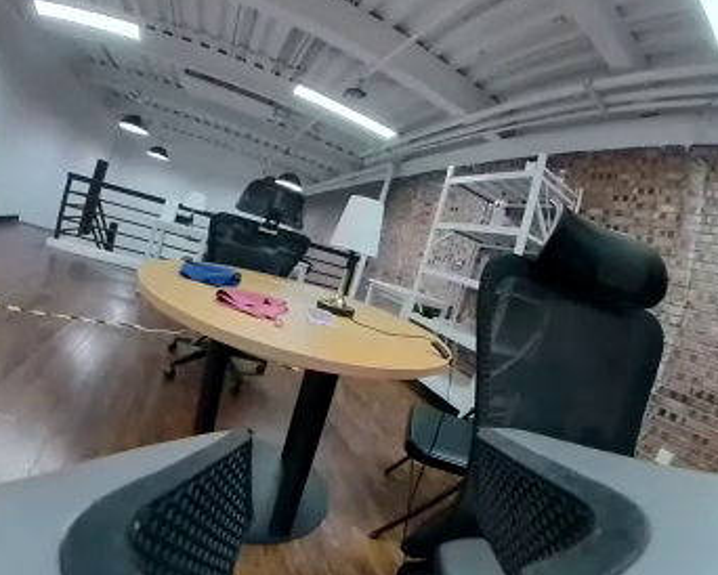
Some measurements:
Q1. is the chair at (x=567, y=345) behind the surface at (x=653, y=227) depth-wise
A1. No.

